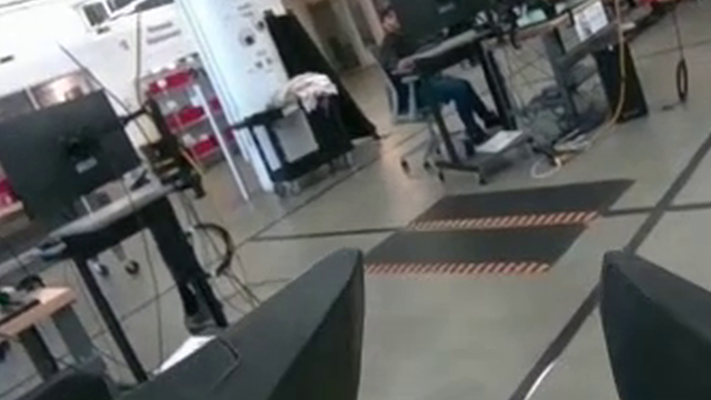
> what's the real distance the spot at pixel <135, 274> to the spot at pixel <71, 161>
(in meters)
1.33 m
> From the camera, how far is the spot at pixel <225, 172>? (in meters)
6.02 m
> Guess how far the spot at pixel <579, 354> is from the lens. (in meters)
2.39 m
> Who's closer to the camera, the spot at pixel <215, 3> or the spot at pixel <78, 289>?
the spot at pixel <78, 289>
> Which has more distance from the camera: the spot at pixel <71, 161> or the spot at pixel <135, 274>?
the spot at pixel <135, 274>
